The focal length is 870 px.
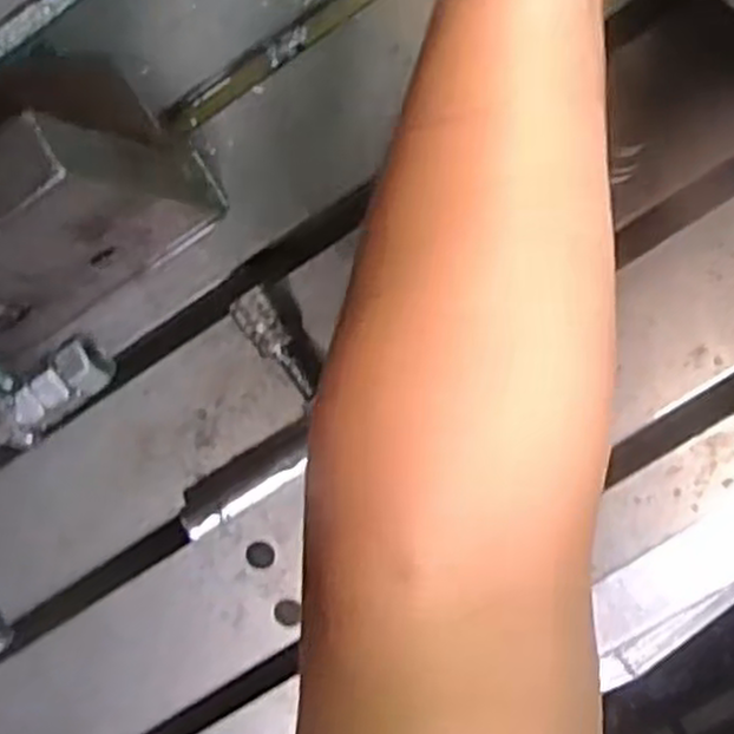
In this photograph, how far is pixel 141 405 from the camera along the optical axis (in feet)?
1.872

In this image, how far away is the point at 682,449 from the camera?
52.4cm

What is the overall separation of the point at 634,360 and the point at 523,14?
0.289m

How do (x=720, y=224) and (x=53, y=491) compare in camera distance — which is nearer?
(x=720, y=224)

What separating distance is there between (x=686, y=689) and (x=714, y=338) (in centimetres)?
62.4

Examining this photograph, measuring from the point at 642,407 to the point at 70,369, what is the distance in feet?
1.068

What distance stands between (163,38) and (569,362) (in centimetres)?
39.4

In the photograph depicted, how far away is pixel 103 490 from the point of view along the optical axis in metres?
0.573

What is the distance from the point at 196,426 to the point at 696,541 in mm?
366

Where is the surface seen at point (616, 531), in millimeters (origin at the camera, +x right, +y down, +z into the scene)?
(153, 101, 534)

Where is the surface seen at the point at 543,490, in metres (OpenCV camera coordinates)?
(0.054, 0.038, 0.267)

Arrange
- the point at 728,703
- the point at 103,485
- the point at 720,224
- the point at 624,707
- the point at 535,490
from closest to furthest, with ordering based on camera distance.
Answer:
the point at 535,490, the point at 720,224, the point at 103,485, the point at 728,703, the point at 624,707

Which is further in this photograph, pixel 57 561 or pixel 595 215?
pixel 57 561

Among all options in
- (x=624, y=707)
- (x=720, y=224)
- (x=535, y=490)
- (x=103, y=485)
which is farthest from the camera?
(x=624, y=707)

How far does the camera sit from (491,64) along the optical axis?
0.894 ft

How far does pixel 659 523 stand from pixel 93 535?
35.4 cm

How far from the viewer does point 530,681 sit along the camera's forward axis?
246 mm

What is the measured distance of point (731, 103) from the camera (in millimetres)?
552

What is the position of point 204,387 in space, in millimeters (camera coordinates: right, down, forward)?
(-104, 13, 559)

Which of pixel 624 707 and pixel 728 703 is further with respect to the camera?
pixel 624 707

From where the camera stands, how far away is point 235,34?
1.860 feet

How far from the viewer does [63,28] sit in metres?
0.518

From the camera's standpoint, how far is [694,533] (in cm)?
63.2
